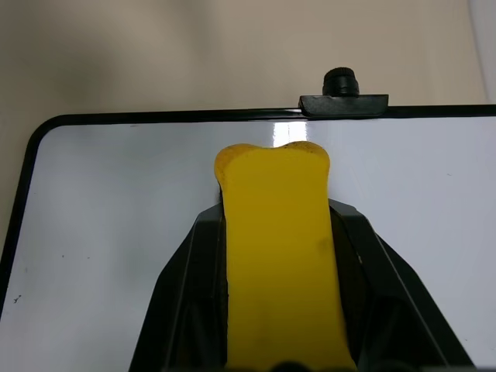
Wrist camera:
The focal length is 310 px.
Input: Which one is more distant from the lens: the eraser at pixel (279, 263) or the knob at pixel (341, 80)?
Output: The knob
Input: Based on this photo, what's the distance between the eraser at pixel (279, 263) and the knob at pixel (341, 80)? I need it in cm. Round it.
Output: Around 8 centimetres
